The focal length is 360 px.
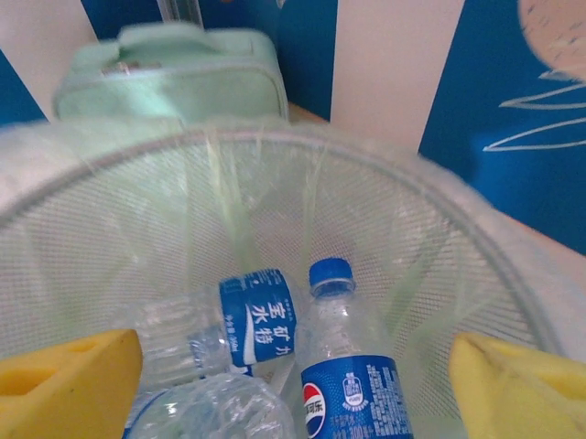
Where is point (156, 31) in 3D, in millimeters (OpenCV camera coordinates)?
(-143, -200, 378)

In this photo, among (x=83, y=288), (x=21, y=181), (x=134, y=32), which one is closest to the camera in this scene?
(x=21, y=181)

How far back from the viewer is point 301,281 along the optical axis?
301 millimetres

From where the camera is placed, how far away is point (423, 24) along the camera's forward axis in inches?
12.13

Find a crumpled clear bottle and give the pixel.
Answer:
(206, 412)

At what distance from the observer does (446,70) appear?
1.041 ft

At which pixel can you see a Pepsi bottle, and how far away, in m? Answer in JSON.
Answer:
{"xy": [343, 375], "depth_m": 0.187}

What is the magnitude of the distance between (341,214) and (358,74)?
22.7 centimetres

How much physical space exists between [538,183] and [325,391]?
27.1 centimetres

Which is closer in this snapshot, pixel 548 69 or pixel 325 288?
pixel 325 288

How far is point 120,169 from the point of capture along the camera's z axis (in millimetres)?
206

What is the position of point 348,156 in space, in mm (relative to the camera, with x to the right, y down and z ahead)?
(32, -35, 202)

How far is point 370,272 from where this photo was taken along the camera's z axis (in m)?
0.240

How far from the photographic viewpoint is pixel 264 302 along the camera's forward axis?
239 millimetres

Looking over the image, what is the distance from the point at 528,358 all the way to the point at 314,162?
15.5 centimetres

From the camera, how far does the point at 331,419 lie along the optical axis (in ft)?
0.584

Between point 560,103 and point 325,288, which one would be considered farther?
point 560,103

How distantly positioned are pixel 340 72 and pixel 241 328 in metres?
0.305

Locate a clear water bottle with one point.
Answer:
[252, 329]

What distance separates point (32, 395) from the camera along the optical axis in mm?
60
